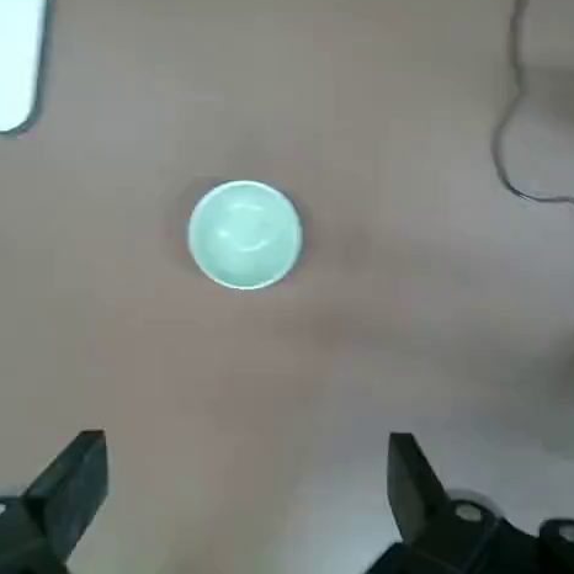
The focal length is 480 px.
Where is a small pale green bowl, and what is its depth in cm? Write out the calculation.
Position in the image: (244, 223)
Edges: (189, 234), (301, 234)
Apparent size = 301 - 189 = 112 px
True size: about 12.7 cm
Depth = focal length * true size / apparent size = 480 * 12.7 / 112 = 54.4 cm
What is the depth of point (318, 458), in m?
0.651
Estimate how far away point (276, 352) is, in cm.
61.8
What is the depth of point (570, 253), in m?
0.600
